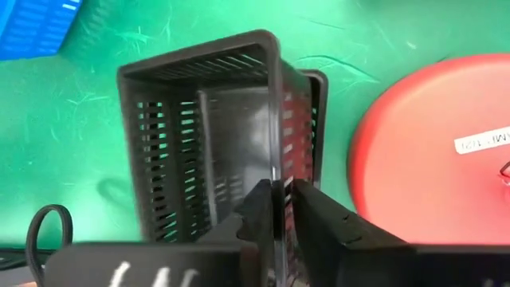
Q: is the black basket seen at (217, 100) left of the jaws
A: Yes.
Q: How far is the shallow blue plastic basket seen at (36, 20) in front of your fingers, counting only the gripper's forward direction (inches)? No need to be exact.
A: 4in forward.
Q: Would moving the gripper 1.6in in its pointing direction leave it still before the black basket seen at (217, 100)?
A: Yes.
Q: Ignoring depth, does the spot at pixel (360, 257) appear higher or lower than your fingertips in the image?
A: The spot at pixel (360, 257) is lower in the image.
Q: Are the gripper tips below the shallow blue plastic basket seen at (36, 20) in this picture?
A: Yes.
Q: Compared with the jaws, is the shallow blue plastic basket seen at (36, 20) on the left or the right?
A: Pretty sure it's left.
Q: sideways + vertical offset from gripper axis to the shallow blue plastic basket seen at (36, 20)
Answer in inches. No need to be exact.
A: Go 7in left and 3in up.
